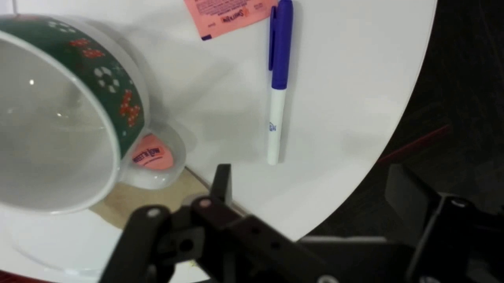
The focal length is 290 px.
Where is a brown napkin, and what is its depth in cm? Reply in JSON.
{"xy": [128, 197], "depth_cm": 28.4}
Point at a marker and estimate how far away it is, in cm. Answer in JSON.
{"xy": [282, 12], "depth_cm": 19.9}
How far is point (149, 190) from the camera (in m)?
0.282
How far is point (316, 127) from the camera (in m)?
0.255
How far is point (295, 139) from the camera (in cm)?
26.1
